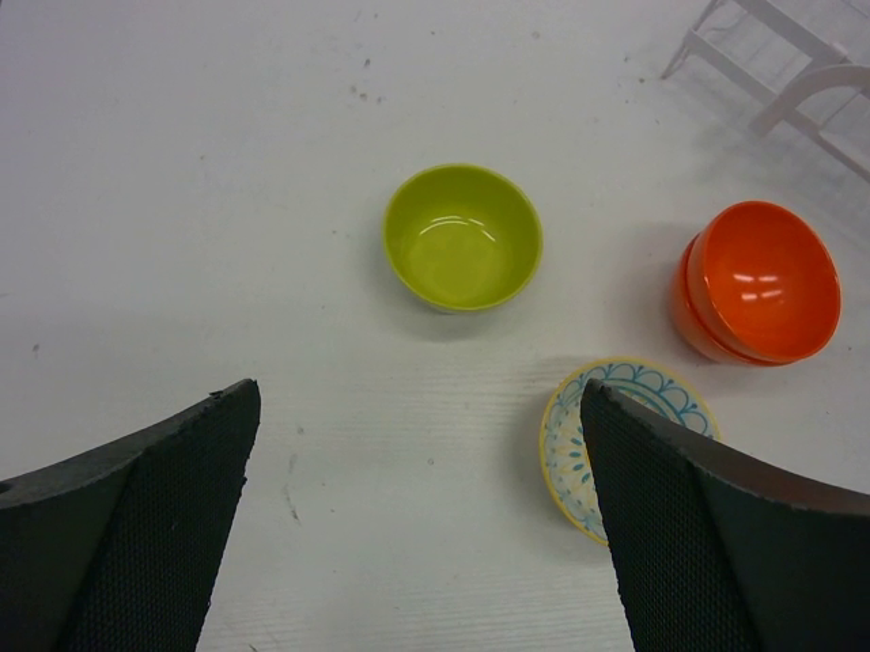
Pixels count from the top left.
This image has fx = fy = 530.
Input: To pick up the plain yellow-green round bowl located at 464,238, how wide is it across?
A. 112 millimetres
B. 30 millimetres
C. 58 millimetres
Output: A
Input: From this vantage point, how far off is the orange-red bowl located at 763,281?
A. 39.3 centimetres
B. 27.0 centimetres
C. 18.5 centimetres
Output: A
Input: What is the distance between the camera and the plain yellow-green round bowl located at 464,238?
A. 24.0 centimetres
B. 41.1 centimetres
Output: B
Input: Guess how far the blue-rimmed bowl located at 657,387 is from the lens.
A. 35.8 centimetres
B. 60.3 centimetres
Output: A
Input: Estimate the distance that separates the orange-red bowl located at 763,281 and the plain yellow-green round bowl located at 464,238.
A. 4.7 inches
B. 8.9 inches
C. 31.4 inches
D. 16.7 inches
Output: B
